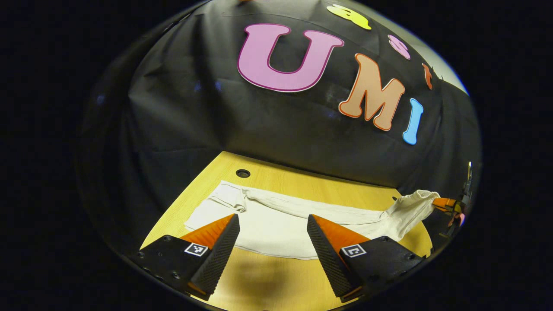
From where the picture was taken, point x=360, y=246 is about 2.3 inches away.
